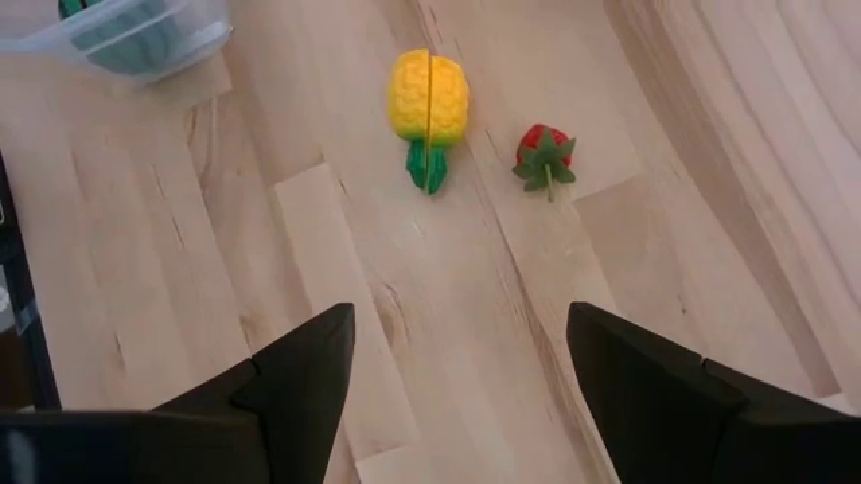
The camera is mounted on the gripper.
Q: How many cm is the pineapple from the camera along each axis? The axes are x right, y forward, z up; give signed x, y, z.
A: 0.1, 24.2, 8.7
